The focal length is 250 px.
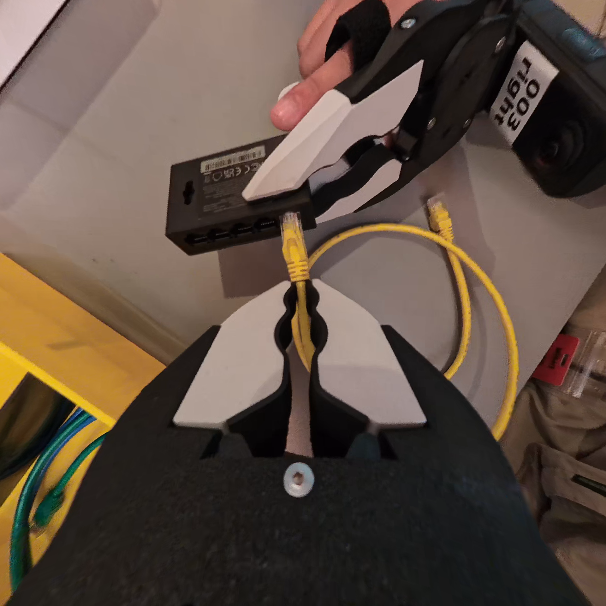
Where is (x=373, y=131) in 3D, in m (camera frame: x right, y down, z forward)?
(0.036, -0.088, 0.131)

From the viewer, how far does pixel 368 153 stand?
0.527ft

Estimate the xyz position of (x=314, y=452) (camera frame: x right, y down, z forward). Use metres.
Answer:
(0.011, 0.135, 0.230)

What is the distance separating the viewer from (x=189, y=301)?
0.739ft

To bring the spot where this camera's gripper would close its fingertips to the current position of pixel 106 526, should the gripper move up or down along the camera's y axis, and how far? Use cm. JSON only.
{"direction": "down", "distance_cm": 4.8}

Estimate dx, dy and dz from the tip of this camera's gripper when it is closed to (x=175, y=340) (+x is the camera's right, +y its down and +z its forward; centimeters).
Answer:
(-11.2, 4.3, 8.2)

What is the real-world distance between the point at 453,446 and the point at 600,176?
15.1 centimetres

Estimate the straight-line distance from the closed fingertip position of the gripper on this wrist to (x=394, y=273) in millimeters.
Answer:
123

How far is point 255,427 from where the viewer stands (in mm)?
68

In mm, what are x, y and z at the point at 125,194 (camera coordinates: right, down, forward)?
(-155, -94, 222)

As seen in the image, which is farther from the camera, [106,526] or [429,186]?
[429,186]

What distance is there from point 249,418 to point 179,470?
0.72 inches

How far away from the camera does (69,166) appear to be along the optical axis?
22.0cm

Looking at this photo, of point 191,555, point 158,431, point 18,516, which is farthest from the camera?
point 18,516

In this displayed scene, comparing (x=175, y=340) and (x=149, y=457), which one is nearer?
(x=149, y=457)

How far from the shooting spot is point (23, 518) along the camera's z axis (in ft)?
0.645

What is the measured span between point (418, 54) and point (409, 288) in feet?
0.523

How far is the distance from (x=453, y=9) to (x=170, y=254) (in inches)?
9.01

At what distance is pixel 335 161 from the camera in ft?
0.433

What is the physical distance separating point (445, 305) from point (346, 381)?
0.652 feet

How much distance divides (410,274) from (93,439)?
1.025 feet

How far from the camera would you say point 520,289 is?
0.767ft

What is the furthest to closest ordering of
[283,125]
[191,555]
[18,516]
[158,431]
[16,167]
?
[16,167], [18,516], [283,125], [158,431], [191,555]

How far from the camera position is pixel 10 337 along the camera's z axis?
0.431ft

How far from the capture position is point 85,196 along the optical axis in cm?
22.1

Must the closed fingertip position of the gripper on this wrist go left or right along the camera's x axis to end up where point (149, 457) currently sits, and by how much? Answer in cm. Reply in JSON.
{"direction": "left", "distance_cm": 3.2}
